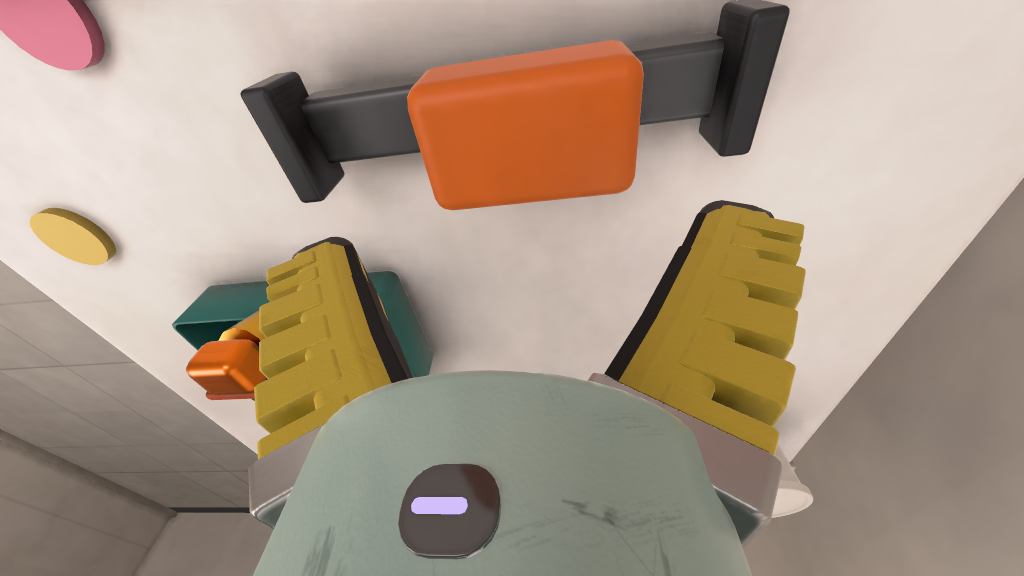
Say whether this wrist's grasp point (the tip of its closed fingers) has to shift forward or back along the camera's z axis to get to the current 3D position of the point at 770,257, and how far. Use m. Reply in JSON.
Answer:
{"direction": "back", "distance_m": 0.035}

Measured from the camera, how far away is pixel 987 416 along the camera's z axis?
393 mm

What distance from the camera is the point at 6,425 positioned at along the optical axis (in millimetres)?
2511

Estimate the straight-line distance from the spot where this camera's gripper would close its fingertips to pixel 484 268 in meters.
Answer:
0.191

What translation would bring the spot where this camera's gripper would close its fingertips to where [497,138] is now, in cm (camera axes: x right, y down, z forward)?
(-0.8, -5.3, 3.1)

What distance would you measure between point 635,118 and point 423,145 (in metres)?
0.085

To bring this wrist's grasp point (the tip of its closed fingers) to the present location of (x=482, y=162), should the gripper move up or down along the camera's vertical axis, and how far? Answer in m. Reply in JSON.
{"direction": "up", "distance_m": 0.046}

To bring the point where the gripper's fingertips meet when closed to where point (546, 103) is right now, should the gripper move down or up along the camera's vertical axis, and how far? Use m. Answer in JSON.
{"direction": "up", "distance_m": 0.062}

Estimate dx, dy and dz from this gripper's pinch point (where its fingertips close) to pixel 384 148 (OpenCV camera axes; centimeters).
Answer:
(-7.5, -7.2, 9.2)

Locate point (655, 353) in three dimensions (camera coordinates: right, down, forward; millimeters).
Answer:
(26, 12, 67)

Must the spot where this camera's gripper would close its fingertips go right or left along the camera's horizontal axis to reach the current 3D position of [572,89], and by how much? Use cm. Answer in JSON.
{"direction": "right", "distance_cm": 1.9}

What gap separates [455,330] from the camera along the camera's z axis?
1.183ft

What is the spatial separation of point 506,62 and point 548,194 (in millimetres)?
55

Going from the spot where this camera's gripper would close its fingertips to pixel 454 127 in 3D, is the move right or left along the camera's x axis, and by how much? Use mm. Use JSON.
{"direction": "left", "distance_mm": 25}

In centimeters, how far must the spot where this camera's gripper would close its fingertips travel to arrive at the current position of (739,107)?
13.5

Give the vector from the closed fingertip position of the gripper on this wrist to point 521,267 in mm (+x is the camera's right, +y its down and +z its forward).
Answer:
(5, -10, 186)

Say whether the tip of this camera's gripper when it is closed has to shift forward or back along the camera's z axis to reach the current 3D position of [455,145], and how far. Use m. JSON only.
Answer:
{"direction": "forward", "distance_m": 0.034}

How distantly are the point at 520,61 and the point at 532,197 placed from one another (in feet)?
0.174

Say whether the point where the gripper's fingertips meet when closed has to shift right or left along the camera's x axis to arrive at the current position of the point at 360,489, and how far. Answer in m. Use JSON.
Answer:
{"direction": "left", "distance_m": 0.019}

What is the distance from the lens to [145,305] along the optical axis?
0.357 meters
